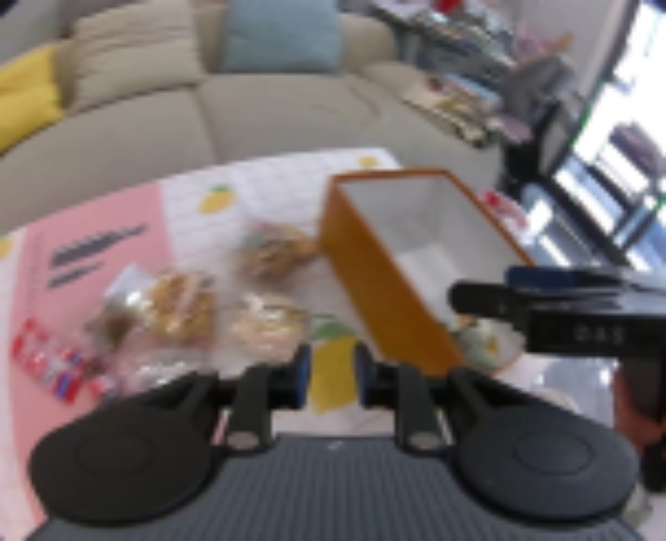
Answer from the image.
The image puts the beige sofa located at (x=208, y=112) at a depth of 25.7 inches.
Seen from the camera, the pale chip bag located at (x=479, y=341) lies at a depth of 12.3 inches.
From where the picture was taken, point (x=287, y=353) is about 13.0 inches away.
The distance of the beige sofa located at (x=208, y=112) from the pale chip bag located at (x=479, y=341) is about 29.8 inches.
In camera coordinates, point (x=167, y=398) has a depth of 2.9 inches.
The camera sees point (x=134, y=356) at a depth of 11.2 inches.
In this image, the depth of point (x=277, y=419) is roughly 11.2 inches.
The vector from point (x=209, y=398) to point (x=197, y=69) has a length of 39.9 inches.
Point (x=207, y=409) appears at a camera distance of 2.9 inches.
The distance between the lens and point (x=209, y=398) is 3.1 inches.
